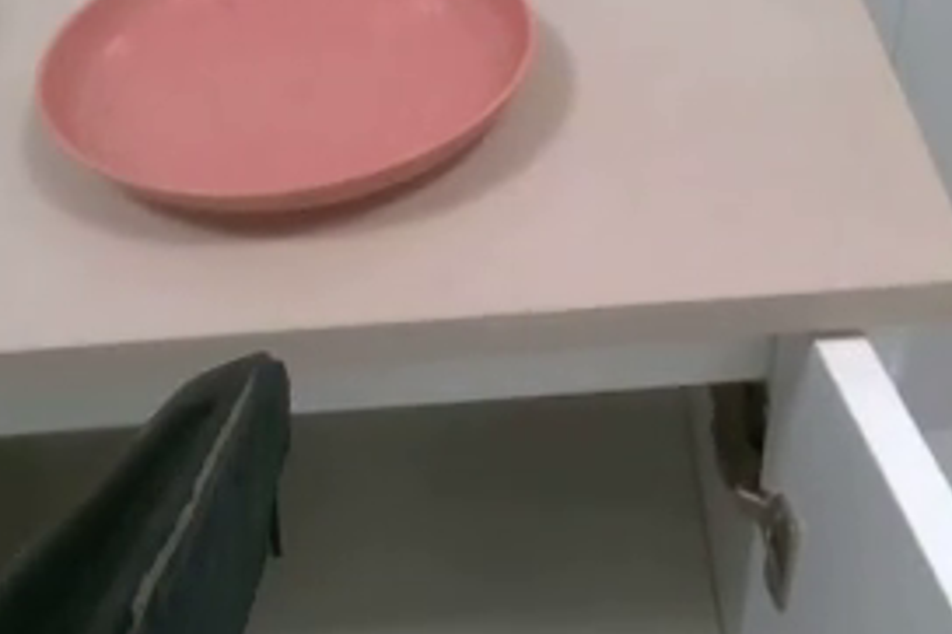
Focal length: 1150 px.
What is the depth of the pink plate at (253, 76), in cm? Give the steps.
Actual span: about 16.3 cm
Opposite edges: (46, 118), (530, 21)
Span in pixels = sqrt((530 - 46)^2 + (118 - 21)^2) = 494 px
Distance = focal length * actual span / span in pixels = 1150 * 16.3 / 494 = 37.9 cm
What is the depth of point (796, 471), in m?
0.402
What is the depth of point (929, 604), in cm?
31.2
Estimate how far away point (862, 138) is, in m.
0.395
